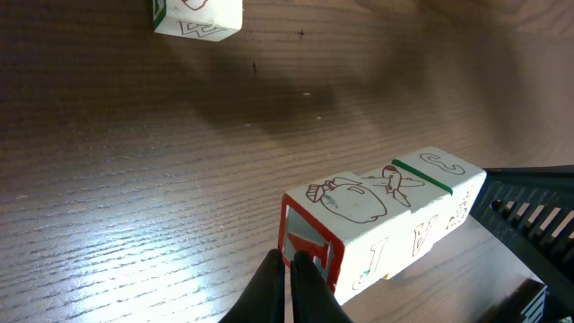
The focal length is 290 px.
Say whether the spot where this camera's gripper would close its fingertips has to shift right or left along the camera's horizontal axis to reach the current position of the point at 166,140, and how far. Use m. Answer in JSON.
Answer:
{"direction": "left", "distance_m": 0.057}

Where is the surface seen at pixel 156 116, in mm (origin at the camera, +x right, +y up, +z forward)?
(-61, 21, 135)

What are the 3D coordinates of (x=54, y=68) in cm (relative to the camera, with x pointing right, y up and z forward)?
(-9.1, 3.6, 11.2)

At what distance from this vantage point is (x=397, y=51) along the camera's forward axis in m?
0.22

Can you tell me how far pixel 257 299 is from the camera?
0.06m

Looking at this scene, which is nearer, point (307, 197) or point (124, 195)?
point (307, 197)

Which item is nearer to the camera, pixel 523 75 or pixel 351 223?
pixel 351 223

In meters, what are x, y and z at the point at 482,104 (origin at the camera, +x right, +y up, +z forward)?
(0.207, 0.061, 0.307)

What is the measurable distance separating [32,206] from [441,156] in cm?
17.2

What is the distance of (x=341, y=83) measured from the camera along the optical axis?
7.62 inches

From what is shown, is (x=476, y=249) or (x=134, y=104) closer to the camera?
(x=134, y=104)

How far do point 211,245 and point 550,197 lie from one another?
0.16 metres

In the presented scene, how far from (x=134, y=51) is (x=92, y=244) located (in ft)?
0.28

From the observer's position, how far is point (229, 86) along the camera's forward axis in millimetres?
152

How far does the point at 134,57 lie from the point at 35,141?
1.99 inches

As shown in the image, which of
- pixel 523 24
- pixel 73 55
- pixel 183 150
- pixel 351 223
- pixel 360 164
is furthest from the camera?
pixel 523 24

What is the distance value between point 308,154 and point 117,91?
0.11 metres

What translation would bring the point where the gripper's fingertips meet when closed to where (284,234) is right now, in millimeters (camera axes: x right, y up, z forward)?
(0, 9, 5)

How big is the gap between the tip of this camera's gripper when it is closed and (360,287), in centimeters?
2.5

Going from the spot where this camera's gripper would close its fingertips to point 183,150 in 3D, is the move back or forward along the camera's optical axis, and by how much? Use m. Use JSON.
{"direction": "forward", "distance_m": 0.048}

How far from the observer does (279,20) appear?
0.16 metres

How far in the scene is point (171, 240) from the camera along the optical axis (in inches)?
5.78

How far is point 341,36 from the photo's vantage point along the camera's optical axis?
0.615ft

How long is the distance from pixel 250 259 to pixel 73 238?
3.54 inches

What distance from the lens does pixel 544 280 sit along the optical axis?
0.13 meters

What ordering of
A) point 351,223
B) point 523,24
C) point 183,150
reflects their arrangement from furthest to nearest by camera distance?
point 523,24 > point 183,150 > point 351,223

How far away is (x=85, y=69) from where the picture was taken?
0.385 feet
